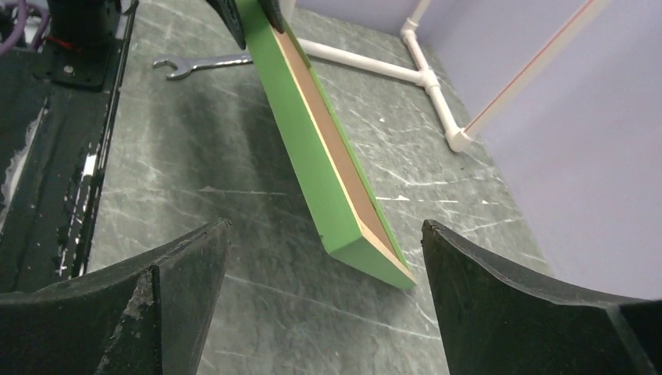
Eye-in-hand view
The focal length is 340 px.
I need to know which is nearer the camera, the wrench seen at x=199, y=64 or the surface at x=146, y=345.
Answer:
The surface at x=146, y=345
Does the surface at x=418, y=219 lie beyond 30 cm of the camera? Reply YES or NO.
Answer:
YES
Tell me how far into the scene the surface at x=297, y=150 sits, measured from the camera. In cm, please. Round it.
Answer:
18 cm
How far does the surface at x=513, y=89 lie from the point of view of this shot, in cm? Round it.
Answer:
57 cm
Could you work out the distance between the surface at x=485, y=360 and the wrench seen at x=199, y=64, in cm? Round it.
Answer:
58 cm
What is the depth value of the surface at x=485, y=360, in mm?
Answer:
86 mm
